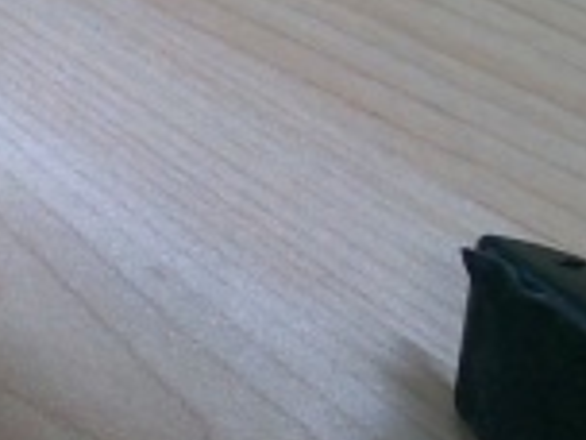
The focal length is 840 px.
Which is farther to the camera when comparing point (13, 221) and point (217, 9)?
point (217, 9)

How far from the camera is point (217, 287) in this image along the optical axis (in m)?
0.115

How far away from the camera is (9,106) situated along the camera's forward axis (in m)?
0.124

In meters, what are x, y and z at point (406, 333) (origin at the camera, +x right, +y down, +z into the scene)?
(0.014, 0.015, 0.117)

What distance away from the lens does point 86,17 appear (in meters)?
0.135

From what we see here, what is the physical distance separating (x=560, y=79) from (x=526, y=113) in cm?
1.0

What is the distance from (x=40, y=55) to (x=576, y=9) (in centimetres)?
9.0

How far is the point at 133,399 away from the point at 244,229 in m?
0.030

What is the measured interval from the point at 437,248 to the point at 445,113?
0.96 inches

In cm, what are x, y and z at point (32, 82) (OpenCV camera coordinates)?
(-4.1, -2.2, 12.7)

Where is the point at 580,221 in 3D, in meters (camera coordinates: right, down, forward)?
(0.040, 0.000, 0.132)

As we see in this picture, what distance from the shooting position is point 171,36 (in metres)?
0.136

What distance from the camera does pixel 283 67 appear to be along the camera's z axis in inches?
5.39

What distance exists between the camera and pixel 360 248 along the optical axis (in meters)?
0.123

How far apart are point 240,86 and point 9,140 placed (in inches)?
1.46

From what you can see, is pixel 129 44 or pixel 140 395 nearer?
pixel 140 395

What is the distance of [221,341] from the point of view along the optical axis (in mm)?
111

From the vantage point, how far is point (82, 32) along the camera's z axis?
0.133 metres

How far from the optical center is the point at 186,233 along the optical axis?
0.388ft

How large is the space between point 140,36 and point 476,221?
5.9cm
